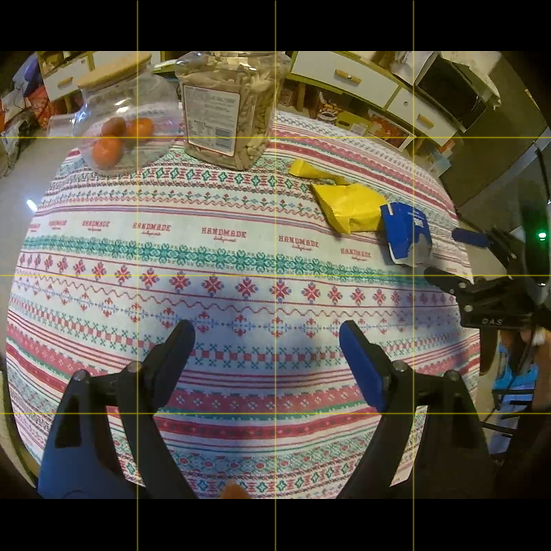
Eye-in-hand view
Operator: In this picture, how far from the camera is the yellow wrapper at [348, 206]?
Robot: ~20.4 cm
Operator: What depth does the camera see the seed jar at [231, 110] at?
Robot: ~14.0 cm
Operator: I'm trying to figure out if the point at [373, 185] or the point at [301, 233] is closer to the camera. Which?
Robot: The point at [301, 233]
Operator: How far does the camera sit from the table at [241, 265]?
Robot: ~17.8 cm
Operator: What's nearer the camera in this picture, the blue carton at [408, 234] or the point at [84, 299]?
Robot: The point at [84, 299]
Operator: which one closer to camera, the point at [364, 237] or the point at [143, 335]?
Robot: The point at [143, 335]
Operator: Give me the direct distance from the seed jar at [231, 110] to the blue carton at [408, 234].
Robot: ~21.6 cm
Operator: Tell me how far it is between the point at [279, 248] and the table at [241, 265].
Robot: ~3.7 cm
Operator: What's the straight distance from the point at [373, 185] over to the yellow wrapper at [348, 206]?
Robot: ~9.5 cm
